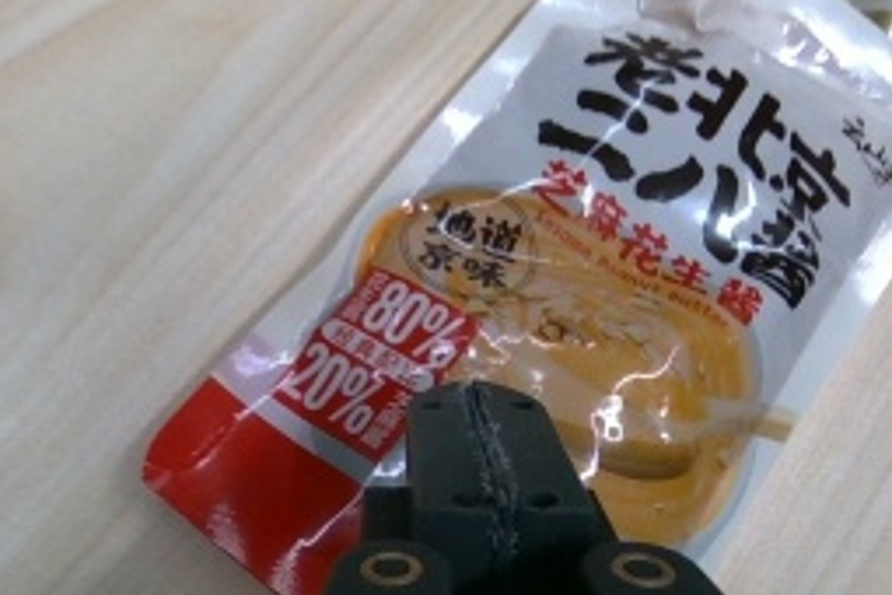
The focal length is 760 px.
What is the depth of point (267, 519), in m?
0.123
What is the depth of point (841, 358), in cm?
15.6
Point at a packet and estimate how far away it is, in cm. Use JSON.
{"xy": [627, 243], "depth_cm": 13.8}
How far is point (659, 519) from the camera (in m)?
0.130
